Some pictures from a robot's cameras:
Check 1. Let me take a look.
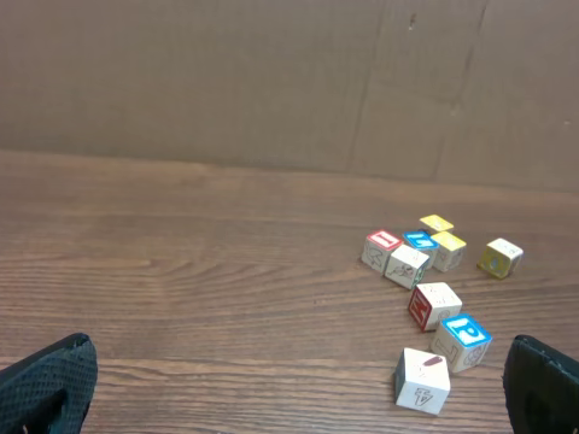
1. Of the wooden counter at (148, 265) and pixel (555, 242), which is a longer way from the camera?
Pixel (555, 242).
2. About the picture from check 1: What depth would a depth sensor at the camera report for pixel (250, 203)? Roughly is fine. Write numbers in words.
Fifty-one centimetres.
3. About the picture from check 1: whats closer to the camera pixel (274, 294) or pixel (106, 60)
Pixel (274, 294).
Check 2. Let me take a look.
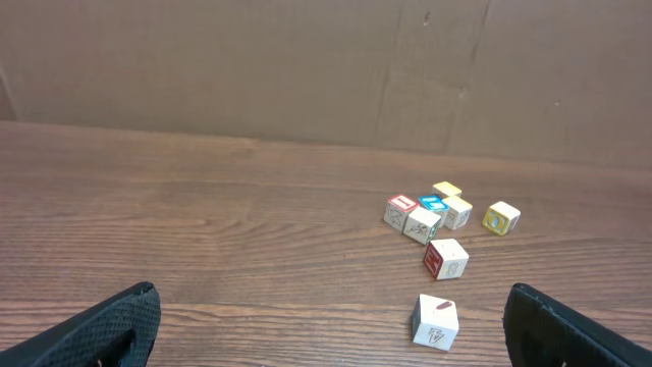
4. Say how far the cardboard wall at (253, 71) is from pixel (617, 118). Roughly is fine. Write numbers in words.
Seventy-one centimetres.
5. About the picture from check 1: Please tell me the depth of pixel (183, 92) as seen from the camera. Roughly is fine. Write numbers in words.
Fifty-six centimetres.
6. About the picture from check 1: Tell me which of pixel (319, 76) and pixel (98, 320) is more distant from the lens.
Pixel (319, 76).
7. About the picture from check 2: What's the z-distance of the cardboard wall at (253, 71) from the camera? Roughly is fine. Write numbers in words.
Fifty-six centimetres.
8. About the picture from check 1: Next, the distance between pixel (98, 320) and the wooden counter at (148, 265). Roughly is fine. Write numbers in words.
Eight centimetres.
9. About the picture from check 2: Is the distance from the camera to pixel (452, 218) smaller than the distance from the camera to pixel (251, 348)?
No.
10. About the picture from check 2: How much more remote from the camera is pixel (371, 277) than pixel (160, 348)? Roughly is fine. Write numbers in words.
Nine centimetres.
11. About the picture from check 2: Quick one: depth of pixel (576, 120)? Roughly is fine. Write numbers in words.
Sixty-four centimetres.
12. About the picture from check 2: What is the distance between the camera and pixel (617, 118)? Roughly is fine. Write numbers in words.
Sixty-five centimetres.
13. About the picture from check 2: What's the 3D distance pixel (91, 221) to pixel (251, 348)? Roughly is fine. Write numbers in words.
Twenty-four centimetres.
